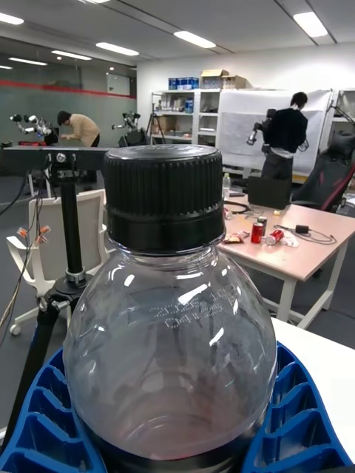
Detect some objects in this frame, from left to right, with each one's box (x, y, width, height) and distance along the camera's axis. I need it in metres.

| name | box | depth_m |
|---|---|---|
| black tripod | [2, 153, 90, 296] | 0.650 |
| white mesh chair | [7, 189, 108, 147] | 1.641 |
| white shelf | [152, 134, 40, 8] | 7.349 |
| white shelf | [154, 89, 42, 6] | 6.739 |
| blue box | [169, 78, 8, 12] | 6.886 |
| white shelf | [198, 132, 19, 5] | 6.935 |
| cardboard box | [200, 69, 29, 20] | 6.476 |
| whiteboard | [216, 90, 115, 84] | 5.739 |
| cardboard box | [221, 75, 26, 14] | 6.275 |
| clear water bottle | [223, 173, 8, 27] | 2.254 |
| black laptop | [248, 177, 43, 33] | 2.077 |
| red soda can | [251, 222, 12, 22] | 1.461 |
| red soda can | [266, 229, 18, 16] | 1.483 |
| black office chair | [292, 132, 63, 80] | 2.617 |

